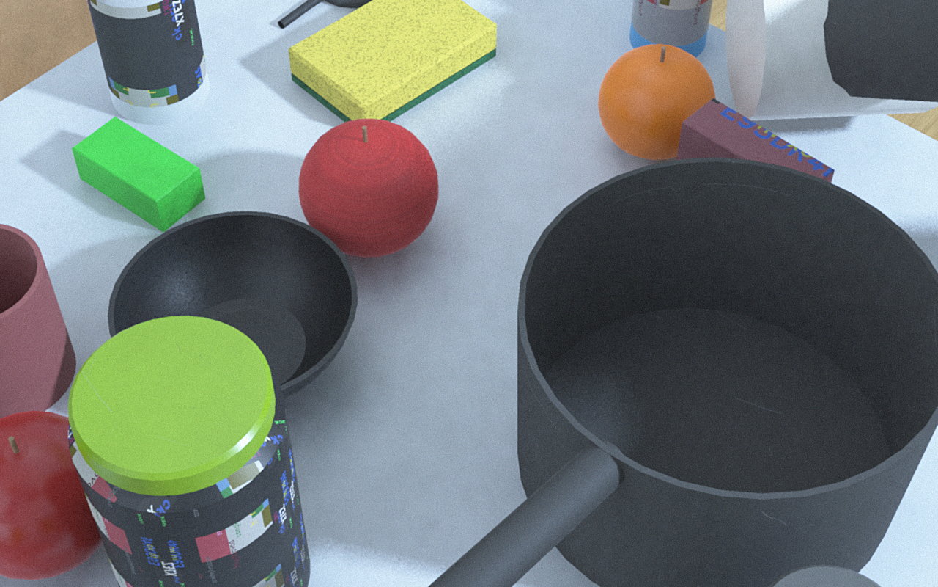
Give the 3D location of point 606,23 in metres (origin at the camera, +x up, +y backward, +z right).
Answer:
(0.180, -0.978, 0.092)

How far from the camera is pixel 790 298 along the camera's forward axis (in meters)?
0.786

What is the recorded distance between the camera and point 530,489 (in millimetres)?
721

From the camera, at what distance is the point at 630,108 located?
2.796ft

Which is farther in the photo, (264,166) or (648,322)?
(264,166)

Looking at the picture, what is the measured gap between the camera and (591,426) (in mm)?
762

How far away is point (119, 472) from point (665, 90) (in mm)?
418

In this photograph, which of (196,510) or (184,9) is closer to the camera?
(196,510)

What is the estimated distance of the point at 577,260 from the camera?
74.5 centimetres

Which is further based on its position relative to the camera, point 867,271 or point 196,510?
point 867,271

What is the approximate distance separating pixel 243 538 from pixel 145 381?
0.256 ft

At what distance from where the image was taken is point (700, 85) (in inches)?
33.67

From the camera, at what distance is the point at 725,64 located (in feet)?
3.122

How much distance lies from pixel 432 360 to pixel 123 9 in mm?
273

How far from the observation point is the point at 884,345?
0.742 m

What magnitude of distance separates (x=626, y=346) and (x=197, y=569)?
28.4 centimetres

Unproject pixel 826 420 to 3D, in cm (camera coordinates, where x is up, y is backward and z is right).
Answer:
(-6.6, -76.5, 18.7)
